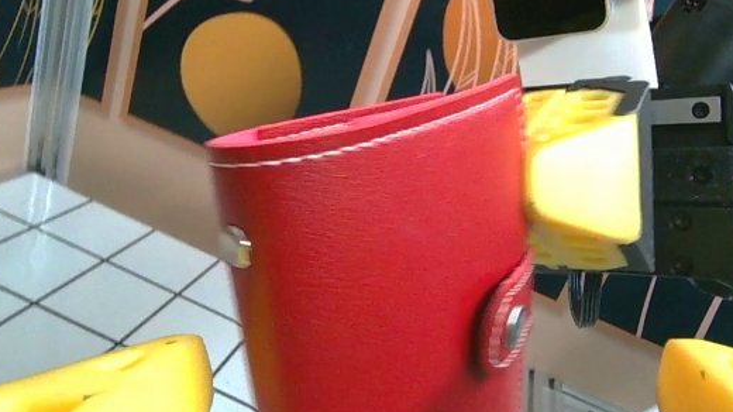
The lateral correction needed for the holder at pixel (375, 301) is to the left.
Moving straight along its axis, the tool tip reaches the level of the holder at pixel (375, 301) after 0.007 metres.
